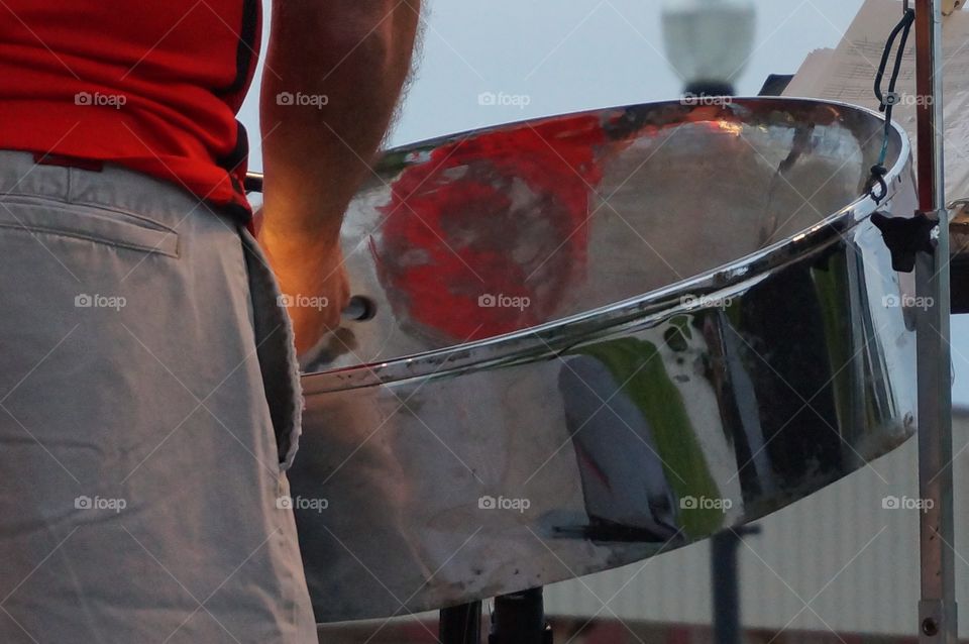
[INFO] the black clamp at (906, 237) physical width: 5 centimeters
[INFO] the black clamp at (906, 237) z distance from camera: 161 centimeters
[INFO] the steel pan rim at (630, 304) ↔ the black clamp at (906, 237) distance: 27 centimeters
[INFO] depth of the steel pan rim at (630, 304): 149 centimeters
